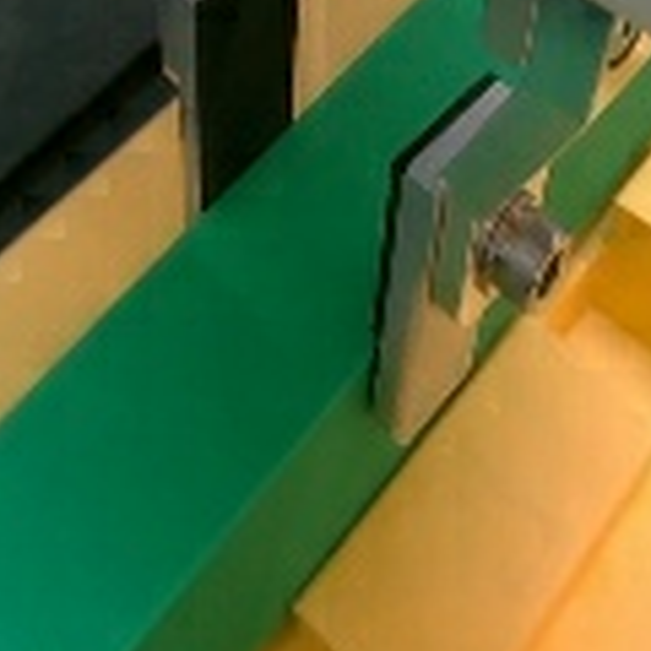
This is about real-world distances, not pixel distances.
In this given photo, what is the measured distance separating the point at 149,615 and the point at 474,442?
7.8cm

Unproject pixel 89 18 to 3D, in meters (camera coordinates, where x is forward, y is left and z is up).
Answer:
(0.299, 0.082, 0.079)

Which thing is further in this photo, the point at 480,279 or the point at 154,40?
the point at 154,40

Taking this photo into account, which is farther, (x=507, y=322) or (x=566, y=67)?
(x=507, y=322)

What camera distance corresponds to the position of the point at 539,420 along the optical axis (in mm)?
168

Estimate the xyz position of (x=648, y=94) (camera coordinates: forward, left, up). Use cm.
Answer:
(19.0, -6.8, 3.6)

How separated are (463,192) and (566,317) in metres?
0.106

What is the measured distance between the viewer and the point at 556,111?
0.111 m

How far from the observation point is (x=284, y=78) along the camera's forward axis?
0.495 feet

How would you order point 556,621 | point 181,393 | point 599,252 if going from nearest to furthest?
1. point 181,393
2. point 556,621
3. point 599,252

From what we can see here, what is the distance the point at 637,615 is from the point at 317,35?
0.137m

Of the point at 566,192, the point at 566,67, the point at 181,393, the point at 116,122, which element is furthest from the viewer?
the point at 116,122

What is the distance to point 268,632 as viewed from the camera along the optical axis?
14.2 cm

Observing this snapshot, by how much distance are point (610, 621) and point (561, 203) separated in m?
0.062

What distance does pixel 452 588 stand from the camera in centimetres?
15.0

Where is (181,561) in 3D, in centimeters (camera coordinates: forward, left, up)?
(11.2, 1.9, -2.4)

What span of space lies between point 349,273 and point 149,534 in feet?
0.151

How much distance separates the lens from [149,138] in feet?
0.702

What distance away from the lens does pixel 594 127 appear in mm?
170

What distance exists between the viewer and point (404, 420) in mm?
131

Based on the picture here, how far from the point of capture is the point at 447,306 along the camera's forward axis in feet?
0.375

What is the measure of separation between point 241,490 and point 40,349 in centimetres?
8.1

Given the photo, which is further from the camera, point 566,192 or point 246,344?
point 566,192
